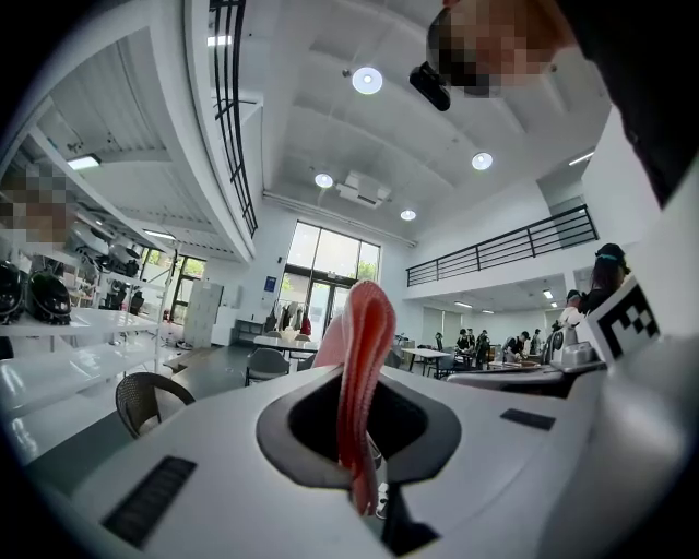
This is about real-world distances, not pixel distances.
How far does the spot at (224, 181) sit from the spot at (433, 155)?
5.40m.
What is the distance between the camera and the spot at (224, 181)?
1.78m.
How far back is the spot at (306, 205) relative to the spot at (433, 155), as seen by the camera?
1.44m.
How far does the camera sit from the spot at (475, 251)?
4.19m.
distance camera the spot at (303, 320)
5.03m.
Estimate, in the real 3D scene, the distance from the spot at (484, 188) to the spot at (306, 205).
6.01m.
